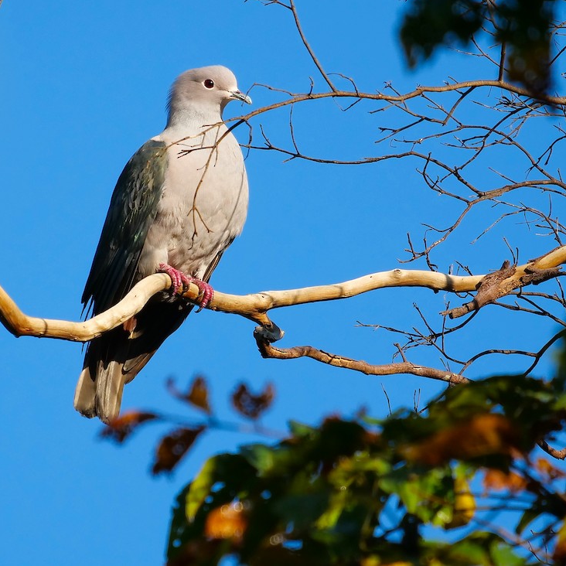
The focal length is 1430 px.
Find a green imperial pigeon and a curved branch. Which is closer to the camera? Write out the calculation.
Green imperial pigeon: at (164, 230), depth ≈ 180.3 cm
Curved branch: at (359, 365), depth ≈ 149.4 cm
Comparison: 149.4 < 180.3
Closer to the camera: curved branch
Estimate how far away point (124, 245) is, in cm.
182.4
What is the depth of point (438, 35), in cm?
83.9
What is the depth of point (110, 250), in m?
1.841
